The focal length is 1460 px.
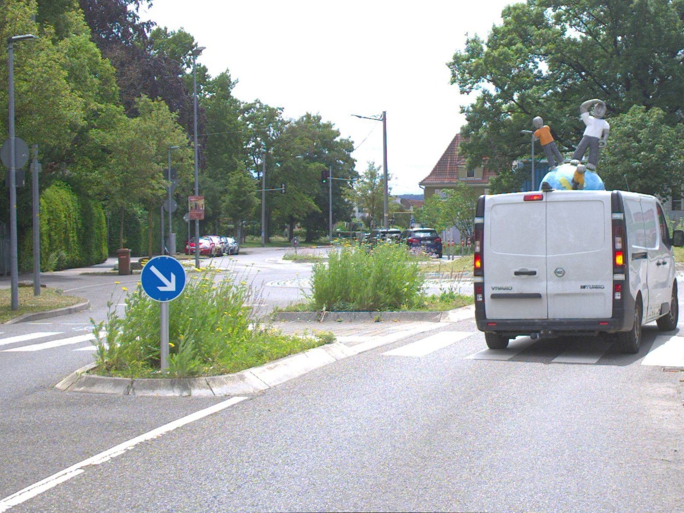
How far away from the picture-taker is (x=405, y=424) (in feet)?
37.4

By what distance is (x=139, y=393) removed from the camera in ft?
41.8

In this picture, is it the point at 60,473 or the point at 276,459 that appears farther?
the point at 276,459

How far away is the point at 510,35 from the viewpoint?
78948 millimetres

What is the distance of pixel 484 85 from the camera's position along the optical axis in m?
76.5

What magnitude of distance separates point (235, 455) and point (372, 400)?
127 inches

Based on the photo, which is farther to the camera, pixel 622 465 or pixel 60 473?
pixel 622 465

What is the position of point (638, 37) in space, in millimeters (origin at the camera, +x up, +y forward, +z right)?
(11205, 75318, 15279)

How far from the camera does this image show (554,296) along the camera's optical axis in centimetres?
1661

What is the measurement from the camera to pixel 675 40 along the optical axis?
70.8 meters

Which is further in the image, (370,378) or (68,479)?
(370,378)

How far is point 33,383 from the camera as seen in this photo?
1421 centimetres

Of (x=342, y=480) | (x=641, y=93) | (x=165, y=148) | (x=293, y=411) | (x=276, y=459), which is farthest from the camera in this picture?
(x=641, y=93)

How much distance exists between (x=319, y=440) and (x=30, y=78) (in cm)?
2090

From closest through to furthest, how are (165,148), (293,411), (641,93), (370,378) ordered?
(293,411), (370,378), (165,148), (641,93)

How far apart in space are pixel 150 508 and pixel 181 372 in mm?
5034

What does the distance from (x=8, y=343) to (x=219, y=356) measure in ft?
24.7

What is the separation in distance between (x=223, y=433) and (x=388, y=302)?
13266 millimetres

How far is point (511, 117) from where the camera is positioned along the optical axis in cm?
7869

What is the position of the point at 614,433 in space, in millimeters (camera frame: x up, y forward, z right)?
(-1326, 11037, 2058)

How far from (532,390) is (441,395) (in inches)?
38.0

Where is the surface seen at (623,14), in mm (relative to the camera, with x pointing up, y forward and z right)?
(11923, 72382, 13926)

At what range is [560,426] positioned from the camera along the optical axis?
11.4 metres
